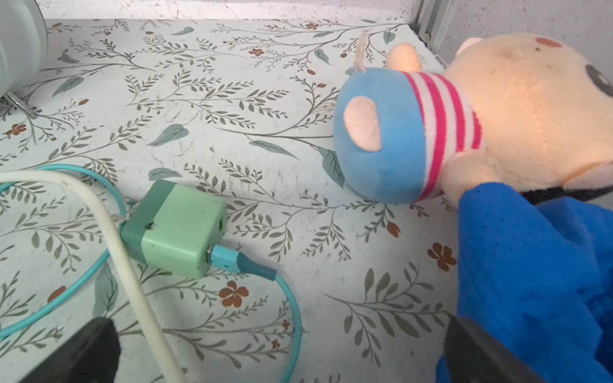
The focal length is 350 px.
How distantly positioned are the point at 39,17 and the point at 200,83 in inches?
5.24

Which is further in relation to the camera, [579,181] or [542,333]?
[579,181]

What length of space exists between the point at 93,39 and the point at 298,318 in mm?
345

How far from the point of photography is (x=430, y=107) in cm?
19.9

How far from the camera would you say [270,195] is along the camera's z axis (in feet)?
0.790

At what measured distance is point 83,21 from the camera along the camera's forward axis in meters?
0.360

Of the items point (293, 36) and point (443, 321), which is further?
point (293, 36)

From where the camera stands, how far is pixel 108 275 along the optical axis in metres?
0.193

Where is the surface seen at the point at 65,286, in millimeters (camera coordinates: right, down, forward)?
(-132, 48, 187)

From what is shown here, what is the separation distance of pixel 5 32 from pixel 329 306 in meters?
0.273

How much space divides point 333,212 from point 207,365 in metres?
0.112

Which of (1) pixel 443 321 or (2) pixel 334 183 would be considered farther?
(2) pixel 334 183

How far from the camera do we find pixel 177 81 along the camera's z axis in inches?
12.22

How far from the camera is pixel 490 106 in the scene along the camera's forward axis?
20.2cm

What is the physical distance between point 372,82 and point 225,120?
13.2cm

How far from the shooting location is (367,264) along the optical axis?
21.7 cm

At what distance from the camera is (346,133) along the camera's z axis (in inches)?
7.83

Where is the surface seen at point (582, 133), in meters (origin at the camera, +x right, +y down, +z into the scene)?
(0.145, -0.030, 0.190)

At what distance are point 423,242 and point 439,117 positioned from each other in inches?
3.02

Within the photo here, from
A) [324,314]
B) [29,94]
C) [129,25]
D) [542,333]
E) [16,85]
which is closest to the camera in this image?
[542,333]

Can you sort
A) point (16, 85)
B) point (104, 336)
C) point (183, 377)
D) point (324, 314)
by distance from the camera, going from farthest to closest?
point (16, 85) → point (324, 314) → point (183, 377) → point (104, 336)

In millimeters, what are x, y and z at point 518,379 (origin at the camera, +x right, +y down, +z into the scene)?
(44, 36, 80)

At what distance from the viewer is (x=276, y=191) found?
0.797ft
